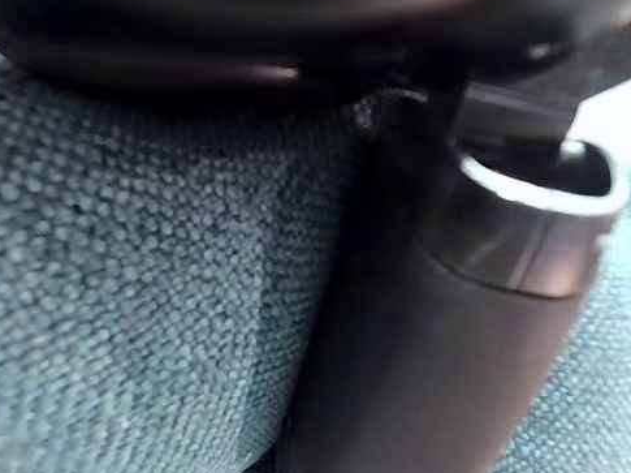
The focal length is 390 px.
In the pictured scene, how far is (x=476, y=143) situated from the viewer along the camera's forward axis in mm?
54

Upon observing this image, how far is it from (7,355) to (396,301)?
0.050 meters

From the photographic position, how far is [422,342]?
0.177 feet

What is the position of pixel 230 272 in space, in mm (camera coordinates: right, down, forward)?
(-12, 5, 55)

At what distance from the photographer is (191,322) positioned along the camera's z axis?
0.177 feet

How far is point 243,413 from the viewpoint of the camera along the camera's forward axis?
6.1 centimetres

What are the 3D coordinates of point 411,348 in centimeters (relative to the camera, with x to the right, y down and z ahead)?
(1.3, 1.5, 5.4)

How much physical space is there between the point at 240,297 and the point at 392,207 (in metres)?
0.025

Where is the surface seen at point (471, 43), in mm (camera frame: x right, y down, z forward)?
(20, -25, 51)

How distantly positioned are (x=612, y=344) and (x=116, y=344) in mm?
86

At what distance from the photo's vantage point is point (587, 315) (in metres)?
0.076

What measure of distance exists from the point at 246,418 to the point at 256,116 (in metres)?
0.047

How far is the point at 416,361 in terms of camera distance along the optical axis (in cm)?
5.5

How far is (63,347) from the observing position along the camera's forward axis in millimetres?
48

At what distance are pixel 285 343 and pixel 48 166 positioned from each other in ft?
0.135

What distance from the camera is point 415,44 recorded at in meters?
0.050

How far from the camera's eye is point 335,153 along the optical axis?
6.0 centimetres

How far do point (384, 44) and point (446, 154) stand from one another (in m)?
0.016
